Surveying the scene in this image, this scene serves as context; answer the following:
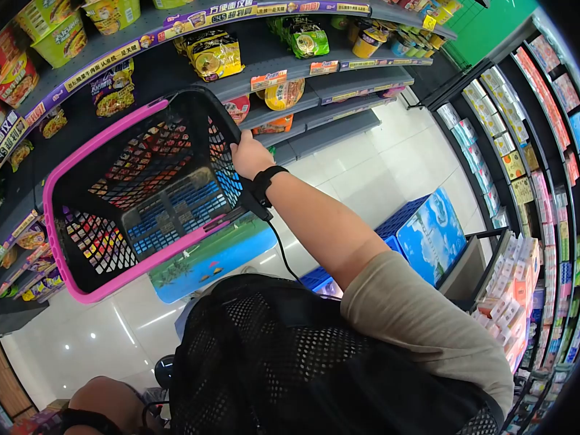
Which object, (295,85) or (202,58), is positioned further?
(295,85)

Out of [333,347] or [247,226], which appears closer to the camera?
[333,347]

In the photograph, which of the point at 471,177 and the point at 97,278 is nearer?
the point at 97,278

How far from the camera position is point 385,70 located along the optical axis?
1.051m

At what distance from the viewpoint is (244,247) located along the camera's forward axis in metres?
0.905

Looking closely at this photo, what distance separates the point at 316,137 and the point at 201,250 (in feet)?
3.579

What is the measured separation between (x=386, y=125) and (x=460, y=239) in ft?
3.935

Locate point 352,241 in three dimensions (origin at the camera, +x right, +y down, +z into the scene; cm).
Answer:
(8.3, 3.1, 28.5)

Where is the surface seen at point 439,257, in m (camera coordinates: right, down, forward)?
(1.039, 0.274, 1.268)

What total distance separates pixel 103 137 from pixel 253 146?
0.384 metres

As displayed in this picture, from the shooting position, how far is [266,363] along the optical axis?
0.674 ft

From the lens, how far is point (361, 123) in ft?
5.461

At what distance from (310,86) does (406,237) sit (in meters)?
0.986

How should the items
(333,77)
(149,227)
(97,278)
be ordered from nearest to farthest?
(97,278) < (149,227) < (333,77)

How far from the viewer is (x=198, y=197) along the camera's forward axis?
0.847 meters

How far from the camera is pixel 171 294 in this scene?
0.806 meters

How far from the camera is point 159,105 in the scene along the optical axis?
1.437ft

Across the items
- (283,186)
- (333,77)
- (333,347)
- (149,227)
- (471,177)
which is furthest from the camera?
(471,177)

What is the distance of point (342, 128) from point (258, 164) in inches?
55.34

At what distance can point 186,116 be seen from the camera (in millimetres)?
538

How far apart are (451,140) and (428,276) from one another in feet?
6.304

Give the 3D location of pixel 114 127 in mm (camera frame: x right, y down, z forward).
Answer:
(-420, -221, 383)

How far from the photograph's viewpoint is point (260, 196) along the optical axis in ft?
1.329
